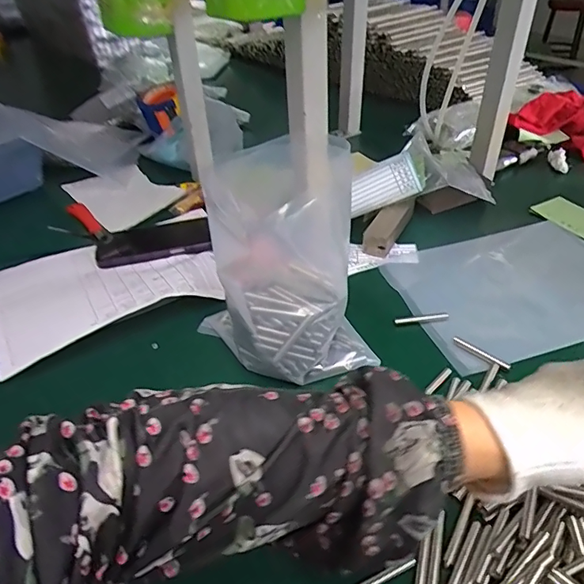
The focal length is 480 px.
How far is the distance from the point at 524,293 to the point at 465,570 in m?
0.336

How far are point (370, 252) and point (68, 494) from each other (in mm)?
469

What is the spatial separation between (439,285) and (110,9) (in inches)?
21.35

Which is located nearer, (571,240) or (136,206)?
(571,240)

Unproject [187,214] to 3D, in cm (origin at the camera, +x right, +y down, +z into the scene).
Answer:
(-15.1, -11.2, 69.6)

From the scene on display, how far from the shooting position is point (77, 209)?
2.354 feet

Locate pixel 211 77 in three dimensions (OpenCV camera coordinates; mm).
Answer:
(-242, -648, 1445)

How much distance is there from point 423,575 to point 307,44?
441 millimetres

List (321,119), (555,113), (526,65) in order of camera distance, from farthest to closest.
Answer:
(526,65)
(555,113)
(321,119)

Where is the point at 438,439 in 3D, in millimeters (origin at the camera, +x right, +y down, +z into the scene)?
(69, 70, 226)

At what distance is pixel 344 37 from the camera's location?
0.854m

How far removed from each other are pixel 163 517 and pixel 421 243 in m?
0.498

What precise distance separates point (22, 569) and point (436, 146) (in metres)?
0.856

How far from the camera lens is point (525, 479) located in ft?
0.729

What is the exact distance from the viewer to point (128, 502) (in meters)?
0.218

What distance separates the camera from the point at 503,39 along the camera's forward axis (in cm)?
62.1

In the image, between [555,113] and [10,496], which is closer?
[10,496]

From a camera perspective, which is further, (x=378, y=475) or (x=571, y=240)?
(x=571, y=240)

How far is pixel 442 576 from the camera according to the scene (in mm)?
316

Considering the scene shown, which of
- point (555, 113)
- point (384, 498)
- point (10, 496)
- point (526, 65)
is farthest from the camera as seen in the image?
point (526, 65)

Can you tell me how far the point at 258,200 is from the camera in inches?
16.72

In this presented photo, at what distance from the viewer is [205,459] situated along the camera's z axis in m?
0.225

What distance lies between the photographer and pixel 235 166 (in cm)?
37.9
